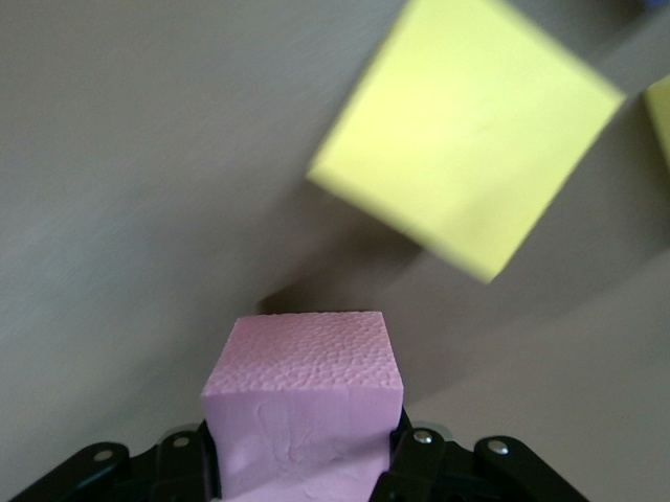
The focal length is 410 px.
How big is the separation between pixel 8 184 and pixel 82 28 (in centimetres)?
6.7

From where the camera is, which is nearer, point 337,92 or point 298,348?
point 298,348

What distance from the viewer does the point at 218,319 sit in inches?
7.03

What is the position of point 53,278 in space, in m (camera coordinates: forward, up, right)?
(0.169, -0.011, -0.119)

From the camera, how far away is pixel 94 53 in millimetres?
149

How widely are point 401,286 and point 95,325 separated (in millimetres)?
135

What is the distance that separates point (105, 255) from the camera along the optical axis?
168 millimetres

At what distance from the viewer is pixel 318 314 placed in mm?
165

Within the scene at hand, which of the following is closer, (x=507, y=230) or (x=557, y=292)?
(x=507, y=230)

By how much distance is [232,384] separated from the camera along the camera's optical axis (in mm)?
115

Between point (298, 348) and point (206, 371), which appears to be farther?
point (206, 371)

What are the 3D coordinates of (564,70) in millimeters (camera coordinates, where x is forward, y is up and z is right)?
(103, 47, 58)

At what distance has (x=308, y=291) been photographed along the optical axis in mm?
178

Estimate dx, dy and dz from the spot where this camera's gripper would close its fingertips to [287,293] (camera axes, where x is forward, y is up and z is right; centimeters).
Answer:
(1.4, 4.2, -1.1)

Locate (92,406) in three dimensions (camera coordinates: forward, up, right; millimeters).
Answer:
(185, -71, -113)

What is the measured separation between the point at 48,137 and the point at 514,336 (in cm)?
21.6

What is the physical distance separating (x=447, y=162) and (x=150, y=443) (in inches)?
7.35

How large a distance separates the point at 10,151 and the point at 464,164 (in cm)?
16.8

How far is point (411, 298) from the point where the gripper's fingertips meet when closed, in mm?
62

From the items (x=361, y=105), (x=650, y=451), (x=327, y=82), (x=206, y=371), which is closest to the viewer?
(x=361, y=105)

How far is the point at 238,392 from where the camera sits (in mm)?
111

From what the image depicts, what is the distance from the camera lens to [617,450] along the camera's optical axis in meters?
0.212

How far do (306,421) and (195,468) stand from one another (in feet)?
0.100

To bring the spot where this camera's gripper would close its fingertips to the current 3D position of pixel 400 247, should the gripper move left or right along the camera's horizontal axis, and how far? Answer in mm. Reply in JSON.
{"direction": "right", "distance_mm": 38}

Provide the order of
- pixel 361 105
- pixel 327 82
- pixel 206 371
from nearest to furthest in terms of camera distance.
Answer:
pixel 361 105, pixel 327 82, pixel 206 371

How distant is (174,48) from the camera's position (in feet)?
0.492

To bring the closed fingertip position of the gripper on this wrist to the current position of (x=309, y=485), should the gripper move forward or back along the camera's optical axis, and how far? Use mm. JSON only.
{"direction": "back", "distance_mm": 44}
